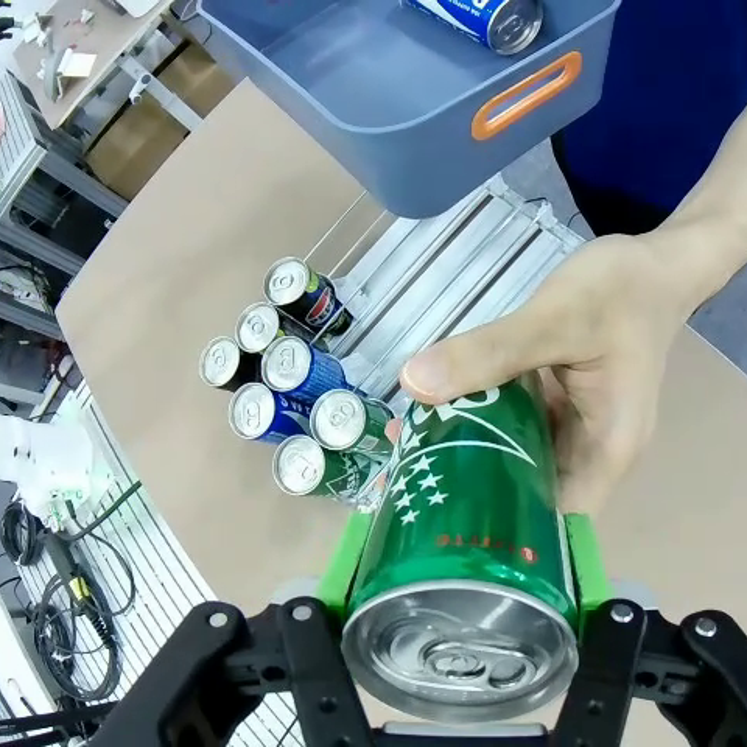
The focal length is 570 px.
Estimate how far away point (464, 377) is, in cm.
17.0
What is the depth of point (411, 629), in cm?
10.4
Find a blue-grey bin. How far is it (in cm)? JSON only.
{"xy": [405, 77], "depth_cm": 38.1}
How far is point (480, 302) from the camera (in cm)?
60.4
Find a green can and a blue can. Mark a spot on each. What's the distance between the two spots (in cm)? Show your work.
Green can: pixel (461, 626), depth ≈ 10.4 cm
Blue can: pixel (266, 416), depth ≈ 48.5 cm
Offset in the image plane ≈ 17.1 cm
Depth offset = 48.5 − 10.4 = 38.1 cm
Straight-line distance = √(offset in the image plane² + depth offset²) = √(17.1² + 38.1²) = 41.8 cm
